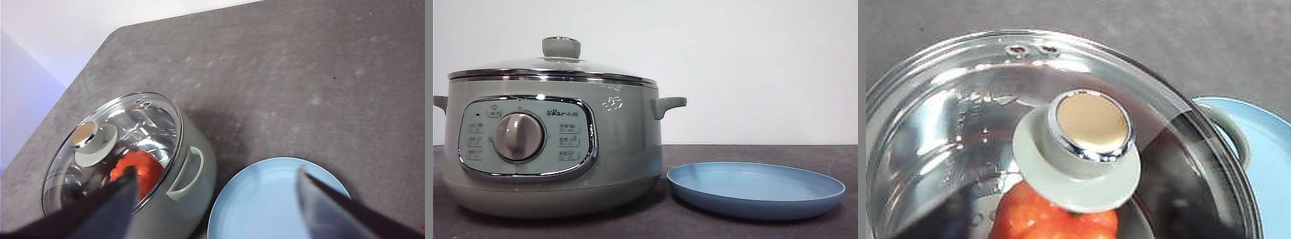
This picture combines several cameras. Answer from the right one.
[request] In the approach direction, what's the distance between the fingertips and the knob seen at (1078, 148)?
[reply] 0.139 m in the pointing direction.
